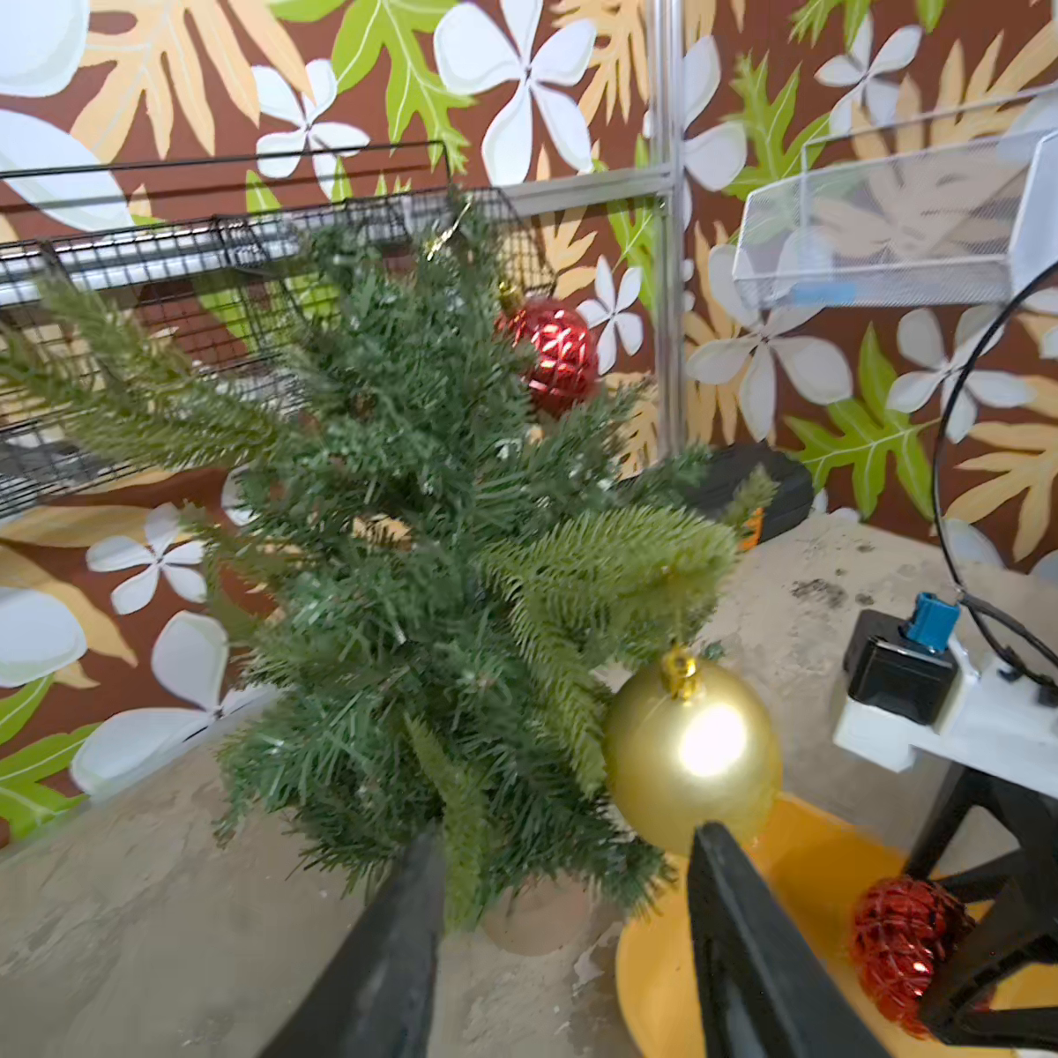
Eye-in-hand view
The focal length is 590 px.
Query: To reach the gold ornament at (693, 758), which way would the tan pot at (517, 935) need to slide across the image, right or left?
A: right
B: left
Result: A
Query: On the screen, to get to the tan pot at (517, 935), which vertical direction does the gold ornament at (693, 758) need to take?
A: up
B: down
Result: B
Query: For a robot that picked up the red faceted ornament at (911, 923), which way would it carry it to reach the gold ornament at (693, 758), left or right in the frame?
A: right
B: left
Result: B
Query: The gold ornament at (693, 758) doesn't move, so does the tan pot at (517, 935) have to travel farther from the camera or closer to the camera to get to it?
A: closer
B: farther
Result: A
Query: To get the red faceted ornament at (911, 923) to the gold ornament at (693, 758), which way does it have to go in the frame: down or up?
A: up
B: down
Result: A
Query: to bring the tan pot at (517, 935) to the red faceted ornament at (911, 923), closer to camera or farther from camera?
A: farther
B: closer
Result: B
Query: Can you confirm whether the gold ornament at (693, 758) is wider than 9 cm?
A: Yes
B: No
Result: B
